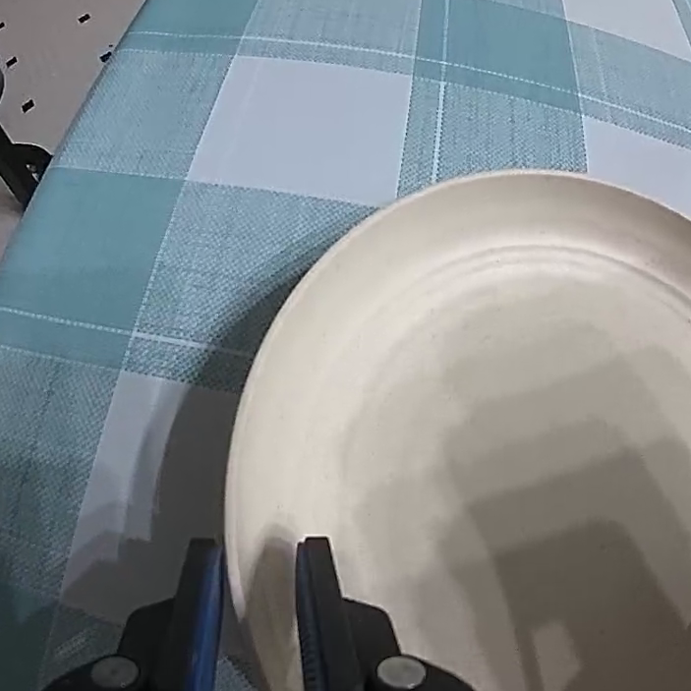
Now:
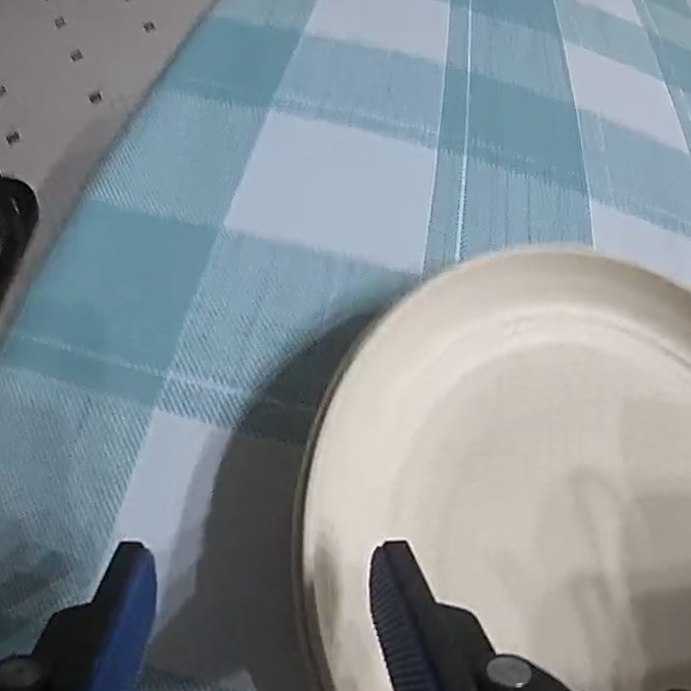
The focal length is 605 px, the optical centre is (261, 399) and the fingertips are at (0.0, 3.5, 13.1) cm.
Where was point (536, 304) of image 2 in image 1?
[511, 230]
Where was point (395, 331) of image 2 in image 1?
[333, 279]
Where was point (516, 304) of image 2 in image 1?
[488, 232]
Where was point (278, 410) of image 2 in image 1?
[240, 361]
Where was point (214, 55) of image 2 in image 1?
[178, 6]
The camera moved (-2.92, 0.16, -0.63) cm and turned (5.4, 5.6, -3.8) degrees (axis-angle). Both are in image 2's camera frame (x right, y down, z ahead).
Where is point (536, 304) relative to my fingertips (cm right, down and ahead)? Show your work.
In image 1: (511, 230)
Lens distortion: large, but it has little effect on this depth
Without the rotation = (511, 230) rotated by (-5.4, -5.6, 3.8) degrees = (448, 309)
Disparity in x = 448 - 536 = -88 px
Pixels from centre = 448 - 261 = 187 px
Depth = (focal length × move right - pixels from centre × move ahead) / disparity = (605 × (-2.92) - 187 × (-0.63)) / (-88) = (-1766.6 - (-117.81)) / (-88) = -1648.79 / (-88) = 18.7 cm
Right of the camera ≈ 9.3 cm
Down from the camera ≈ -3.2 cm
Offset = (right, down, depth) - fingertips = (9.3, -3.2, 18.7) - (0.0, 3.5, 13.1) = (9.3, -6.7, 5.6) cm
Between the fingers? no
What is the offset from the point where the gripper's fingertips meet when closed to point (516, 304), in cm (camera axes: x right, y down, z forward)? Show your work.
In image 1: (488, 232)
Lens distortion: large, but it has little effect on this depth
Without the rotation = (488, 232) rotated by (-5.4, -5.6, 3.8) degrees = (427, 309)
Disparity in x = 427 - 516 = -89 px
Pixels from centre = 427 - 261 = 166 px
Depth = (focal length × move right - pixels from centre × move ahead) / disparity = (605 × (-2.92) - 166 × (-0.63)) / (-89) = (-1766.6 - (-104.58)) / (-89) = -1662.02 / (-89) = 18.7 cm
Right of the camera ≈ 8.5 cm
Down from the camera ≈ -3.2 cm
Offset = (right, down, depth) - fingertips = (8.5, -3.2, 18.7) - (0.0, 3.5, 13.1) = (8.5, -6.7, 5.6) cm
Between the fingers? no
